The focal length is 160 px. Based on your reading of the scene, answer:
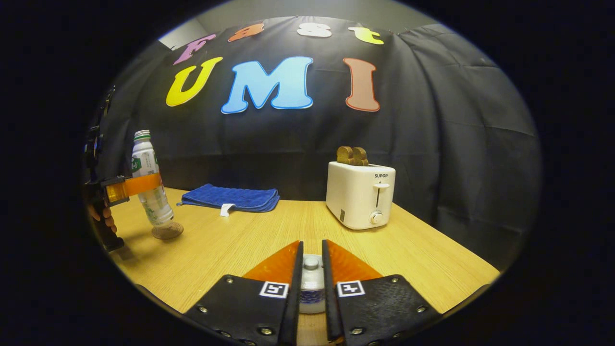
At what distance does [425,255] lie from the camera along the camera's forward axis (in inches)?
7.26

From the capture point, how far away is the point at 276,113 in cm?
50.3

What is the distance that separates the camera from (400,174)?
54.0 centimetres

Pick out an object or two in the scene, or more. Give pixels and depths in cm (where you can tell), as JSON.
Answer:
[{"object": "white teapot lid", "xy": [312, 281], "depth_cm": 8.2}, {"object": "folded blue cloth", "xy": [232, 198], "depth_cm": 46.2}, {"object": "white two-slot toaster", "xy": [361, 199], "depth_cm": 31.1}, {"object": "coaster", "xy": [167, 231]}]

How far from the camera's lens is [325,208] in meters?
0.49

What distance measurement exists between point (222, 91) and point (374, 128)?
647mm

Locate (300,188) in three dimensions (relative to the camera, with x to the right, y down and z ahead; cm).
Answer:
(-3.1, 4.9, 55.7)

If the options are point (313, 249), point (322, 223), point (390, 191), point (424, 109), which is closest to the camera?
point (313, 249)

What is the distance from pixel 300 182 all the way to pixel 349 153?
235mm

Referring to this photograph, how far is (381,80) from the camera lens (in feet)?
1.67

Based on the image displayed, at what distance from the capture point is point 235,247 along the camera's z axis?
0.23 metres

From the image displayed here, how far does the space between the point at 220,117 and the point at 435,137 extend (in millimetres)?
846

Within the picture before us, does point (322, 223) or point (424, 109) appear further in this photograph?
point (424, 109)

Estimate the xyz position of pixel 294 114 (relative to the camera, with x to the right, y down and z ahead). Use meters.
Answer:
(-0.050, -0.254, 0.509)

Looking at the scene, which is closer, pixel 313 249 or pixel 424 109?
pixel 313 249

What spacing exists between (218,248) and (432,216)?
0.66m

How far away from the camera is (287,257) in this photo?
105 millimetres

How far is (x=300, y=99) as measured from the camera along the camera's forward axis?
0.50 meters
